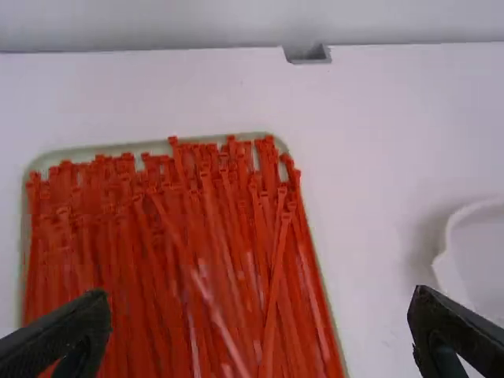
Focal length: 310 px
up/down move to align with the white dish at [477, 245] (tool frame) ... 0.142 metres down
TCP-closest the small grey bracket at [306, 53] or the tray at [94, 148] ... the tray
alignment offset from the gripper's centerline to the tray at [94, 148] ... 0.165 metres to the left and 0.022 metres down
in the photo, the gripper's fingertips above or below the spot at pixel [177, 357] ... above
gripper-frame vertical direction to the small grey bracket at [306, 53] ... up
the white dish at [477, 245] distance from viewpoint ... 0.360 metres
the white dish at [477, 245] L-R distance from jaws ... 0.258 metres to the right
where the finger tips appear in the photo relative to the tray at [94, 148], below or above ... below
